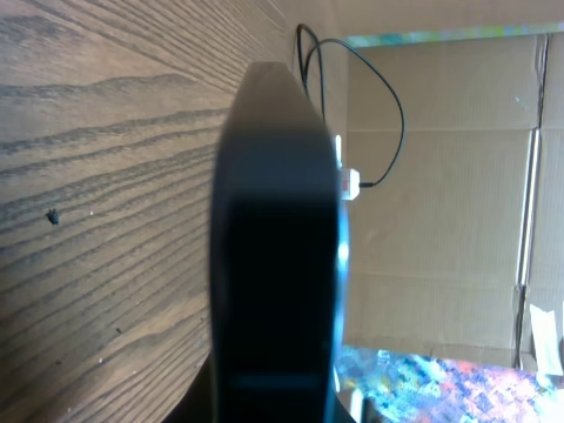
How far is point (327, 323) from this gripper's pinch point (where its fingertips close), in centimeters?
4.9

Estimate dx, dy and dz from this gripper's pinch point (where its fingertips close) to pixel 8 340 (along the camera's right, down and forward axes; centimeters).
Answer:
(-7.6, 0.4, 1.4)

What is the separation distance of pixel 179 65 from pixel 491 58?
958 millimetres

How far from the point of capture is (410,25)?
907 millimetres

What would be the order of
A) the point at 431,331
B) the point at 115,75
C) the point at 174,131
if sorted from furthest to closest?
the point at 431,331
the point at 174,131
the point at 115,75

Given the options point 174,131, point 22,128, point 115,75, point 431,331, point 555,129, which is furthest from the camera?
point 431,331

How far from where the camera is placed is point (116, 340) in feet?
0.51

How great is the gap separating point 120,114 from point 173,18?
6.6 centimetres

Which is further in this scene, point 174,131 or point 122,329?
point 174,131

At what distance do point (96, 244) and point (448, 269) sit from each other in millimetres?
1002

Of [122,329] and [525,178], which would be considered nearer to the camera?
[122,329]

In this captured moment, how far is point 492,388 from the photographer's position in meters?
1.01

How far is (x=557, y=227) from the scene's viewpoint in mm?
926

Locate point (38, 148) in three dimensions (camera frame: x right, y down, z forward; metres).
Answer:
(-0.076, -0.020, 0.116)

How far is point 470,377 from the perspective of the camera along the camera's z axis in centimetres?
102.5

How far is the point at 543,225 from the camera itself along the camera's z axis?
932 millimetres

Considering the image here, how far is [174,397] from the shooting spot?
203 millimetres

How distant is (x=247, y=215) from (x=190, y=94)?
0.18 m

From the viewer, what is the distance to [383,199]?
1024 mm

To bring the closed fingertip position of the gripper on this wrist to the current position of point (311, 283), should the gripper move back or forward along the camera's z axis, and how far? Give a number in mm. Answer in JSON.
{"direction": "back", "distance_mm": 46}

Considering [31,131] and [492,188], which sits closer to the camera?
[31,131]

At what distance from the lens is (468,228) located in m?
0.98

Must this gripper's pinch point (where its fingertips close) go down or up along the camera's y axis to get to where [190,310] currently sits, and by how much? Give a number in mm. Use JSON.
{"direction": "down", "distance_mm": 23}

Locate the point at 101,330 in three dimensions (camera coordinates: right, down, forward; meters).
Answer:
(-0.071, 0.047, 0.146)

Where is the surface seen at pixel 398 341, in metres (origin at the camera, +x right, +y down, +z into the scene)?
(0.320, 0.357, 1.057)

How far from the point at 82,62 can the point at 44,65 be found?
17mm

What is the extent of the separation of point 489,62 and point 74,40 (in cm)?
101.9
